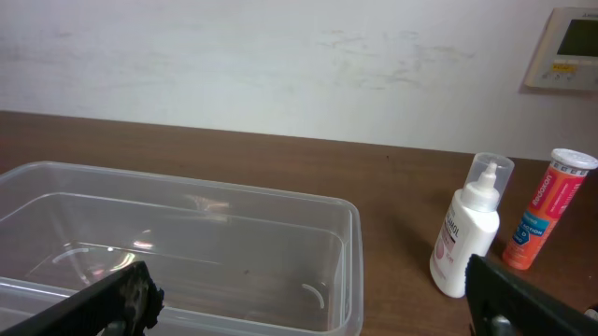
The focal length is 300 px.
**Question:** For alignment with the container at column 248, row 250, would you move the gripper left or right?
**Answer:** Left, that's it.

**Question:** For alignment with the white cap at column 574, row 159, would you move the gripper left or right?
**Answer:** Right, that's it.

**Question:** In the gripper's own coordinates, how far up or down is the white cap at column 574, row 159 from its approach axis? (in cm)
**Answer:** It's 3.7 centimetres down in the gripper's frame.

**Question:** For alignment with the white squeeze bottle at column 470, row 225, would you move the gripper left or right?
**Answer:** Right, that's it.

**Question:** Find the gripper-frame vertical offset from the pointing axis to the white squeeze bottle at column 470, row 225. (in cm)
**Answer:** Shift 8.3 centimetres down.

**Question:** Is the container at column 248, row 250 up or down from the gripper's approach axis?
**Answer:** It's down in the gripper's frame.

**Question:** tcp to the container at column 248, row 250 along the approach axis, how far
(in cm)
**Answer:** That'd be 17.0 centimetres.

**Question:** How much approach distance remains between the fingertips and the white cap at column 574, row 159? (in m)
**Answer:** Around 0.185 metres to go.

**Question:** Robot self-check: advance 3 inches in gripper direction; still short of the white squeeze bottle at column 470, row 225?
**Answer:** Yes

